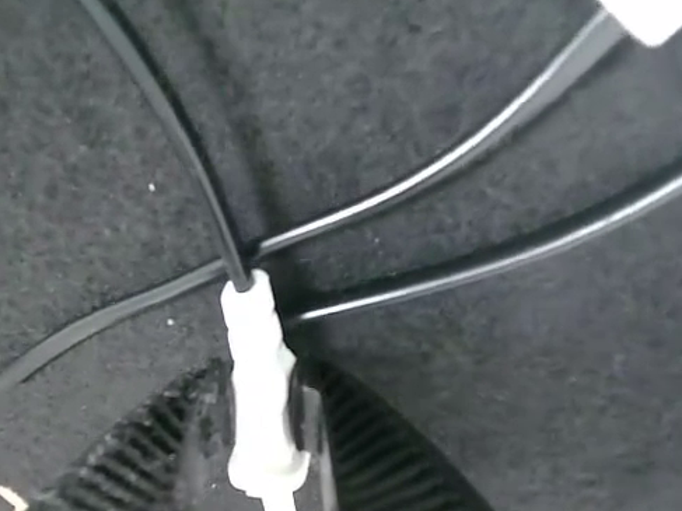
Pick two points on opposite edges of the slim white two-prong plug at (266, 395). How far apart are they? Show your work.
Physical span ≈ 1.3 cm
Endpoints: (234, 397), (300, 394)
Span in the image = √((300 − 234)² + (397 − 394)²) = 66 px
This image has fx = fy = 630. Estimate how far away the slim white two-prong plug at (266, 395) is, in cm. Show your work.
Depth = focal length × physical span ÷ span in the image = 630 × 1.3 ÷ 66 = 12.4 cm
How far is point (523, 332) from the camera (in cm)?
11.2
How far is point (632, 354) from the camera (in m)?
0.11
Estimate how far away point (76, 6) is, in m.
0.09
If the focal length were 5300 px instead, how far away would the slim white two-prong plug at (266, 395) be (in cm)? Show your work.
Depth = focal length × physical span ÷ span in the image = 5300 × 1.3 ÷ 66 = 104.4 cm
